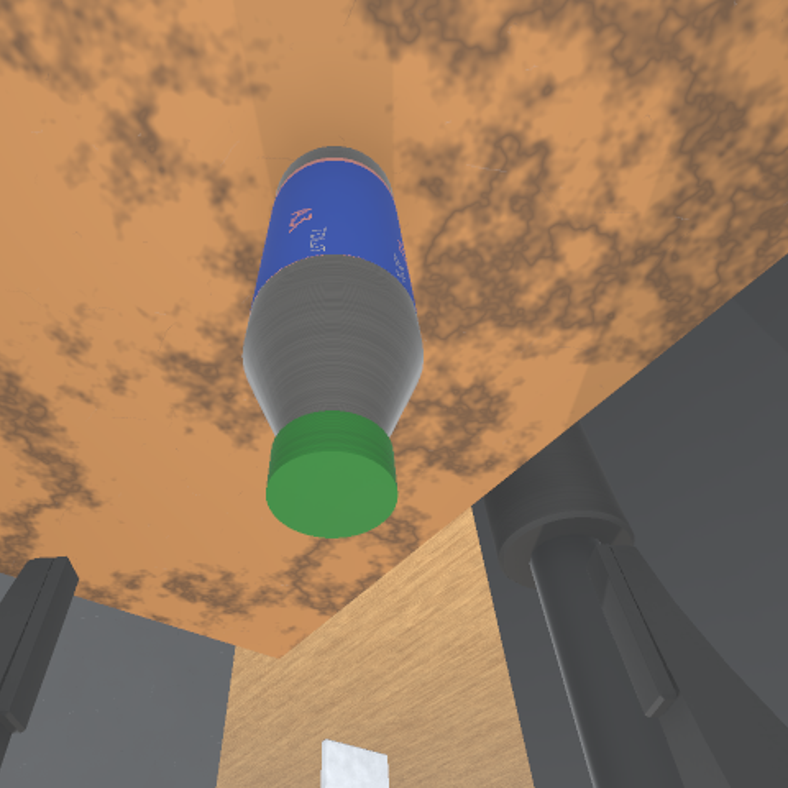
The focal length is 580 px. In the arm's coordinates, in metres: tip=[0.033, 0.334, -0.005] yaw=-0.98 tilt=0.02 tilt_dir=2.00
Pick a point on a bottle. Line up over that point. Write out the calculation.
Bottle: at (332, 343)
Where the gripper would land: (334, 376)
Error right in the image ≈ -0.001 m
Error up in the image ≈ 0.004 m
Image right, in the arm's axes = (cos(yaw), sin(yaw)) = (cos(-0.98), sin(-0.98)) = (0.557, -0.830)
Image up, in the arm's axes = (-sin(yaw), cos(yaw)) = (0.830, 0.557)
Move = error right · image right + error up · image up = -0.001 · (0.557, -0.830) + 0.004 · (0.830, 0.557) = (0.003, 0.003) m
Target = tip + move = (0.033, 0.334) + (0.003, 0.003) = (0.036, 0.337) m
Length of the move = √(0.003² + 0.003²) = 0.004 m
Already lined up (within 0.02 m)? 0.004 < 0.02, so yes
